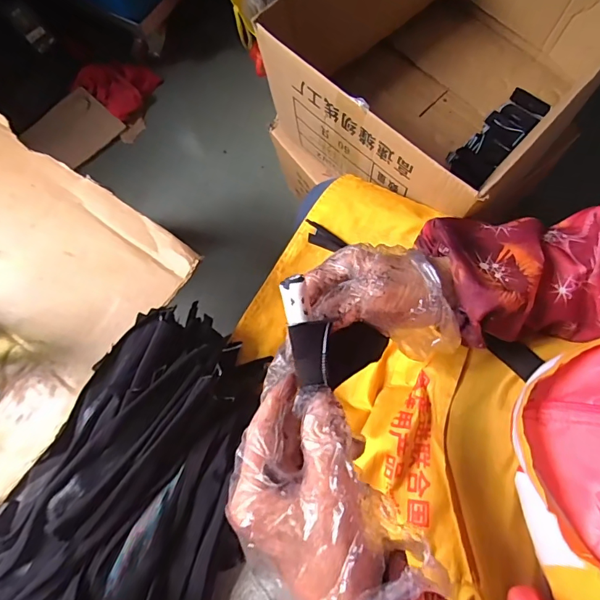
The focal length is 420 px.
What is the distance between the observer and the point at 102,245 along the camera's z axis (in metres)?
0.504

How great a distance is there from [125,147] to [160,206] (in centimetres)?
20.2

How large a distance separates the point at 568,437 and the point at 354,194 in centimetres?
37.3

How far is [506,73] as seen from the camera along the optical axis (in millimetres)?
734

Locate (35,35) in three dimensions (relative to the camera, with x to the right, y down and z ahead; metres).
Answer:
(-0.635, -0.655, 1.038)

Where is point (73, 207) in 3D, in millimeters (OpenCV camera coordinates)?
(-251, -114, 517)

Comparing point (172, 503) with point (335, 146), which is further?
point (335, 146)

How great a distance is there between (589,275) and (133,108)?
3.675 ft

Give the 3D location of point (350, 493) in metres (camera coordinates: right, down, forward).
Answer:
(0.031, 0.099, 0.249)

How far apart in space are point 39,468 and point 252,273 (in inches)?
24.26

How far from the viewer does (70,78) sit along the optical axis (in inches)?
43.38

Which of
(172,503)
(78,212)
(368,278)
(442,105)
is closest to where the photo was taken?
(368,278)

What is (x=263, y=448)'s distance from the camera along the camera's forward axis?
277 mm

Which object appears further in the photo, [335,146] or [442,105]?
[442,105]

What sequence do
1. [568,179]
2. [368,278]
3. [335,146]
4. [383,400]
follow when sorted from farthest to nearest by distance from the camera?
1. [568,179]
2. [335,146]
3. [383,400]
4. [368,278]

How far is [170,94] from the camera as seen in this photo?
1.130m

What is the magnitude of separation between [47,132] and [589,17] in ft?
3.760

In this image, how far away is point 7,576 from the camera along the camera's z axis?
0.413m

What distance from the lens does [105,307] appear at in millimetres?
492

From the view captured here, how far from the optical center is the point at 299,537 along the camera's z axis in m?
0.249

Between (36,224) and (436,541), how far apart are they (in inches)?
20.67

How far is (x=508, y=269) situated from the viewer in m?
0.294

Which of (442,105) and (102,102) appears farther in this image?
(102,102)
